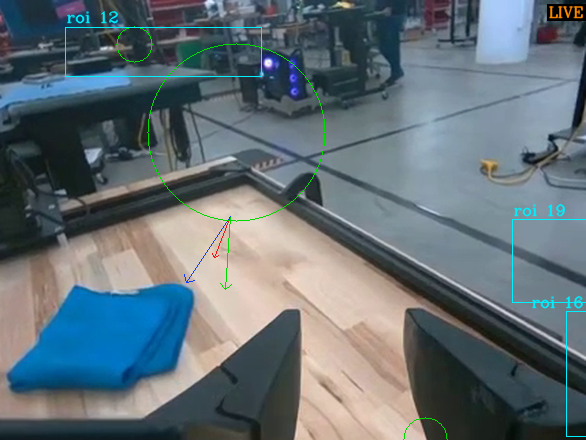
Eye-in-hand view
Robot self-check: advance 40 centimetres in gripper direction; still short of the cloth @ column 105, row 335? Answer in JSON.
{"estimate": false}
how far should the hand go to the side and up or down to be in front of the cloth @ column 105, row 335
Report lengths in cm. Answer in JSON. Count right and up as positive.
{"right_cm": -21.2, "up_cm": -17.8}
